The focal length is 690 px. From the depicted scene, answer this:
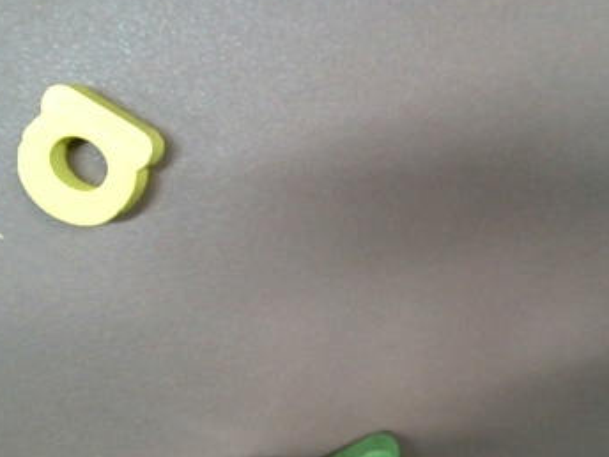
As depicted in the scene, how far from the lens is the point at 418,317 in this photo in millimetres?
149

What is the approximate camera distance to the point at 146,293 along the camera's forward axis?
155 millimetres

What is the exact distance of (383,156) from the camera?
0.475ft

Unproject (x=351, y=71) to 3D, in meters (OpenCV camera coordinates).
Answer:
(0.010, -0.032, 0.143)

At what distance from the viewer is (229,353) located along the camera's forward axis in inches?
6.09

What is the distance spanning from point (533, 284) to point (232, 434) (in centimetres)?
7.6

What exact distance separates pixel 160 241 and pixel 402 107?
0.196 feet

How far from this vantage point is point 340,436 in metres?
0.155

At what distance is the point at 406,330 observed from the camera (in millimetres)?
149

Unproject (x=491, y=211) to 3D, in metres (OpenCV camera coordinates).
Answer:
(0.040, -0.004, 0.144)

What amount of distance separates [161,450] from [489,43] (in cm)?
11.6

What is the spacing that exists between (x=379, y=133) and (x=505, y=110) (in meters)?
0.027

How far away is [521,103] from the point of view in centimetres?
14.0

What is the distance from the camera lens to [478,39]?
0.457ft

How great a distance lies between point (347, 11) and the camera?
0.142 meters

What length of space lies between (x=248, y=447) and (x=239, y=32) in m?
0.091

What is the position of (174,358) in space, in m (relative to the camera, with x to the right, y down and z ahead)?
(-0.029, 0.029, 0.156)

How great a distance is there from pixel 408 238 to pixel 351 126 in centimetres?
2.7
